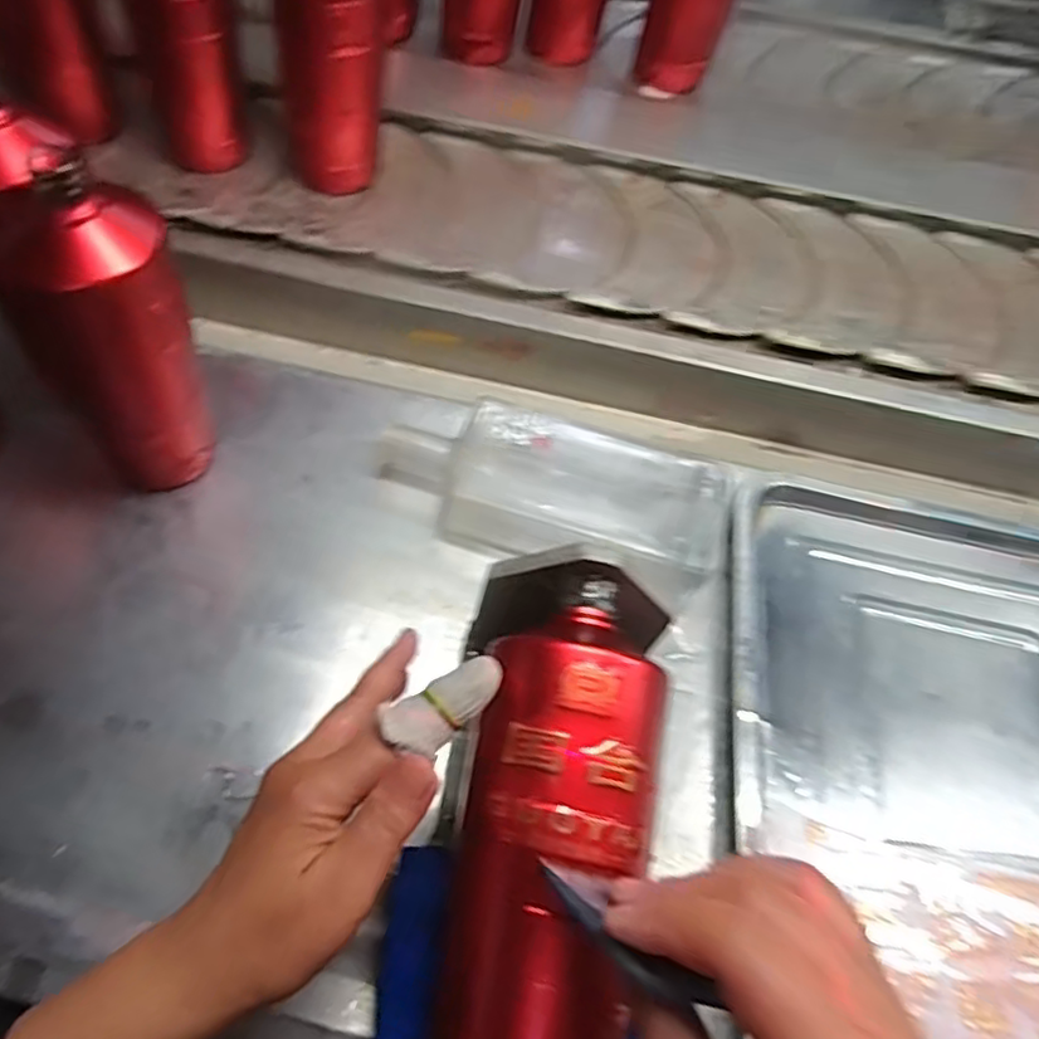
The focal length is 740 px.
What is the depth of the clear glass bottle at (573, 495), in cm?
48.7
